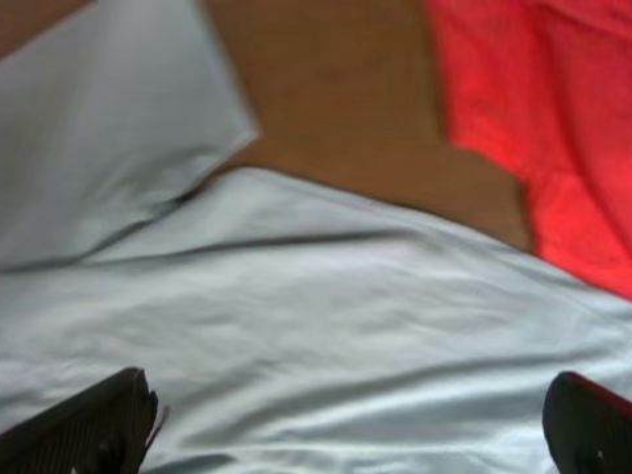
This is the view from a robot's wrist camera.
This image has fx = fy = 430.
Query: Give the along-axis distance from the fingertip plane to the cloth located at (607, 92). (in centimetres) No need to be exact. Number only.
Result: 23
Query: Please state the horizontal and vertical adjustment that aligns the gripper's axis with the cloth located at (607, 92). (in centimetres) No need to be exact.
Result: 17 right / 4 up
